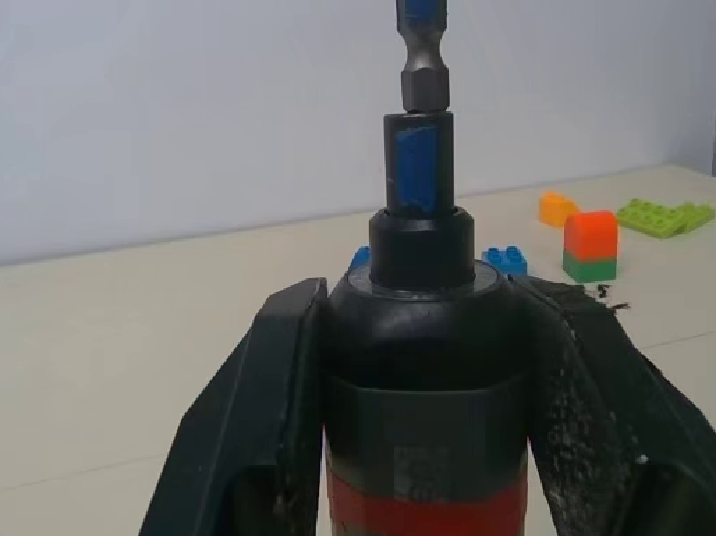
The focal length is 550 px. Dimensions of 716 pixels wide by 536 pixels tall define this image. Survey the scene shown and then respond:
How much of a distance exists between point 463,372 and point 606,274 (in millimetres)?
401

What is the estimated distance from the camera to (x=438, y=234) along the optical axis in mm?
81

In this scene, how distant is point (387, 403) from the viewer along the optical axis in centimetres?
7.9

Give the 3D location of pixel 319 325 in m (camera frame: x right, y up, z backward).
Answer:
(-0.006, -0.009, -0.085)

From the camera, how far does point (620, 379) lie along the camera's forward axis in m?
0.064

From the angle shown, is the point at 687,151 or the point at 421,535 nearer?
the point at 421,535

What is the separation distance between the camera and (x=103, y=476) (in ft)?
0.906

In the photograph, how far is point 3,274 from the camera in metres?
0.555

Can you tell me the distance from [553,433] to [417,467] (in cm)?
2.0

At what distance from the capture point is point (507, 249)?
18.60 inches

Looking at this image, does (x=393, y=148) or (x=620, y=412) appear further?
(x=393, y=148)

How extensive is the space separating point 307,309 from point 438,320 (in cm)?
1.9

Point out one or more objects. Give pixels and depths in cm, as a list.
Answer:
- electric screwdriver (428, 423): 7.8 cm

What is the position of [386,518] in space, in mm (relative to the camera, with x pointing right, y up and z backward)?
(4, -38, -83)

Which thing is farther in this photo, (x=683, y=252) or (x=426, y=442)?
(x=683, y=252)

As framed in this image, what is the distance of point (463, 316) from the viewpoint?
0.258 ft

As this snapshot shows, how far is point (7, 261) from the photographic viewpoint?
61.6 cm

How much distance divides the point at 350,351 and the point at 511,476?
32mm
